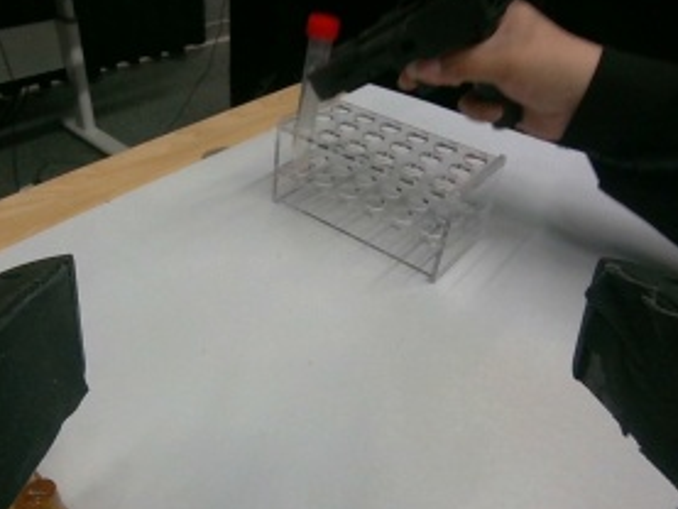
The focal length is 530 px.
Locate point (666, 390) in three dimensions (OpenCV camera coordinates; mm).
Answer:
(45, 19, 78)

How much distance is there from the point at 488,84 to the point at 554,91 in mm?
45

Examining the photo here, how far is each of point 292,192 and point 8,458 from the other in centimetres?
37.7

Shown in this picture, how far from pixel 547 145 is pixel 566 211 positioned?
13.6 cm

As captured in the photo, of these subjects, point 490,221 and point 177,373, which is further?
point 490,221

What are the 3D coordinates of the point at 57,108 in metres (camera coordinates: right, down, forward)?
(-1.049, -0.545, 1.868)

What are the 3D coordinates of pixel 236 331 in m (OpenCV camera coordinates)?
(-0.064, 0.048, 0.325)

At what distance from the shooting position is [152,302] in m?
0.34

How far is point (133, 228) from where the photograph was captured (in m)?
0.39

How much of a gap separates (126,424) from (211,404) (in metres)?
0.04

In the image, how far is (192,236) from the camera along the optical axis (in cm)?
39.7

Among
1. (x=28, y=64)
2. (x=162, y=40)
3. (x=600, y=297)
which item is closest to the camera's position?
(x=600, y=297)

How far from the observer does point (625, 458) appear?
0.963 ft

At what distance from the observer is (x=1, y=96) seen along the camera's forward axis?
184.1cm

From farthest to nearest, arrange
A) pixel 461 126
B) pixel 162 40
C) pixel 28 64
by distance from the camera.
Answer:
pixel 162 40
pixel 28 64
pixel 461 126

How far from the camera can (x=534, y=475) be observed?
27.7 centimetres

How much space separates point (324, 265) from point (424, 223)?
0.08 meters

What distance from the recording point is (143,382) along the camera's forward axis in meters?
0.28

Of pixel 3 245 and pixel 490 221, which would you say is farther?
pixel 490 221

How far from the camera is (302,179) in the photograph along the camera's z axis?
1.389ft

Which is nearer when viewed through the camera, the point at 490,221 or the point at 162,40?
the point at 490,221

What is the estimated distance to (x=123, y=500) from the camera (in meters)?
0.23

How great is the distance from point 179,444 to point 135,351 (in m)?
0.07
